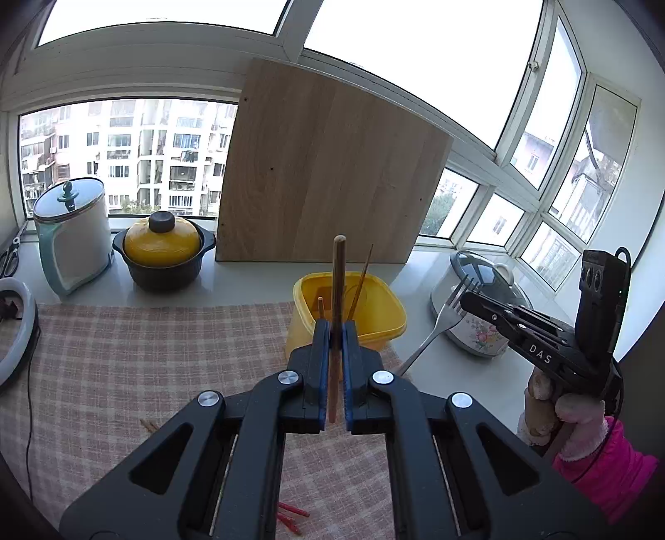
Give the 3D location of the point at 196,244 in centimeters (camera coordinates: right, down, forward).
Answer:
(-24.0, -3.2, 40.5)

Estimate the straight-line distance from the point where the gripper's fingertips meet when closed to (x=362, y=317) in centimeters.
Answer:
28.4

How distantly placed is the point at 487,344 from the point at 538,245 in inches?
53.18

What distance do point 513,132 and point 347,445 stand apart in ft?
3.750

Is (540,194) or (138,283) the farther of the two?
(540,194)

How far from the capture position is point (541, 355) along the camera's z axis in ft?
0.428

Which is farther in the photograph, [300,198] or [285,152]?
[300,198]

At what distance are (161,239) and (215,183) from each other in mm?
236

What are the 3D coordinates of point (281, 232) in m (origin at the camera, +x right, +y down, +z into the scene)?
(-0.112, -0.063, 0.539)

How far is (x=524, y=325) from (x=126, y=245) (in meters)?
0.529

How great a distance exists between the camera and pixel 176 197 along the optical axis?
51.2 centimetres

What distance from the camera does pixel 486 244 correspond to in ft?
4.203

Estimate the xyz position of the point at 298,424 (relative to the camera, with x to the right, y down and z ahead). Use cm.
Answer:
(-1.1, 5.0, 6.6)

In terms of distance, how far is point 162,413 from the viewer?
0.229 metres

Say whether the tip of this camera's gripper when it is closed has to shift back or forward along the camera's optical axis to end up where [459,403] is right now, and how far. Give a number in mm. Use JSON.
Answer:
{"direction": "back", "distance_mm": 68}

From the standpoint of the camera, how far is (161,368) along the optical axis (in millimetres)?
279

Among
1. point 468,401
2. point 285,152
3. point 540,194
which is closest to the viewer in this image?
point 468,401

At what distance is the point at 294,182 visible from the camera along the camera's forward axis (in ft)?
1.610

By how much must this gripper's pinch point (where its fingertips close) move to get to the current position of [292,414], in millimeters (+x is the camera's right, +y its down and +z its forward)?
(-12, 11, -64)

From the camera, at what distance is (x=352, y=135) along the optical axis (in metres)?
0.485

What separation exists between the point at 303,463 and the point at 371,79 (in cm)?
74.3

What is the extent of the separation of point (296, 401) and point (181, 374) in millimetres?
316

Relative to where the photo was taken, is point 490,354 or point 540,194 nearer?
point 490,354

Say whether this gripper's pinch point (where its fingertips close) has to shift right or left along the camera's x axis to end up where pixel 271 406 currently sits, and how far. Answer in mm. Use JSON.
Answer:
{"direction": "left", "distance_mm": 18}

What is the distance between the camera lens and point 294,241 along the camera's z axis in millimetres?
564

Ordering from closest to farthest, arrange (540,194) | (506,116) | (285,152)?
(285,152) < (506,116) < (540,194)

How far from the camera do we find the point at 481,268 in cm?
58.3
